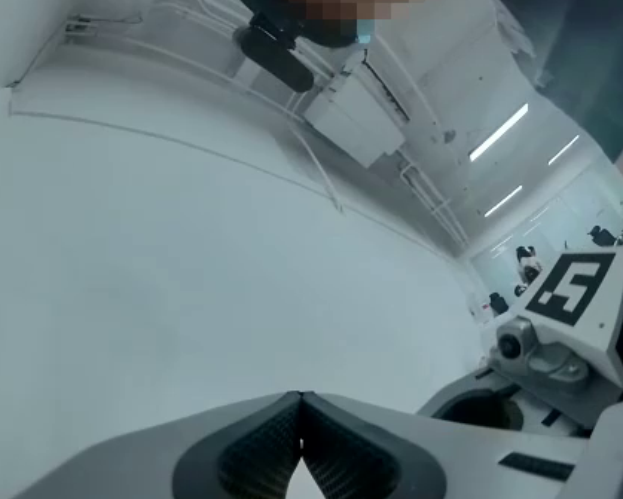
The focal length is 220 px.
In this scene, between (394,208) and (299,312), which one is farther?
(394,208)

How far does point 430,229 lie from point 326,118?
3.362 m

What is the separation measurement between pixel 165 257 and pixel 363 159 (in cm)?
206.2

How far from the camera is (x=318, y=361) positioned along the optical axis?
54.3cm

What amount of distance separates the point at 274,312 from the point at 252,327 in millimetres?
86

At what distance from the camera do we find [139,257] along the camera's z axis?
0.406 meters

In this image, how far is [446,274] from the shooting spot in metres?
2.682

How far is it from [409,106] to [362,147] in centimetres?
64.0

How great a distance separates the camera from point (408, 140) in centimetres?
292.4

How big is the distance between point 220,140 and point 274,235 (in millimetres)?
596

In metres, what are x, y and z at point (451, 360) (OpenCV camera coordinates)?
(0.875, 0.653, 1.163)

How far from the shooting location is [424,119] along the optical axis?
2.713 m

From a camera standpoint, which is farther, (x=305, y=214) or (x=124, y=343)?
(x=305, y=214)

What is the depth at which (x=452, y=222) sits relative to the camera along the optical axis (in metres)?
3.848

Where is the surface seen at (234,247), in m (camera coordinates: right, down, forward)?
(-0.219, -0.009, 0.618)

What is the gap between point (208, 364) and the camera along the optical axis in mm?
363

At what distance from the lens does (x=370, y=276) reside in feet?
3.552

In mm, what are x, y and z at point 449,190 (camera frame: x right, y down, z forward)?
(2740, -1226, 4147)

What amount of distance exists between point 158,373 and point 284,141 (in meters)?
1.669

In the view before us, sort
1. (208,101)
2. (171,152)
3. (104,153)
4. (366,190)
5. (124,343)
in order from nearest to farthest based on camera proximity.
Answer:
(124,343) → (104,153) → (171,152) → (208,101) → (366,190)

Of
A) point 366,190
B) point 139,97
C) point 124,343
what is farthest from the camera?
point 366,190

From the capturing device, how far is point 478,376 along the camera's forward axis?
0.136m

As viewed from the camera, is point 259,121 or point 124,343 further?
point 259,121
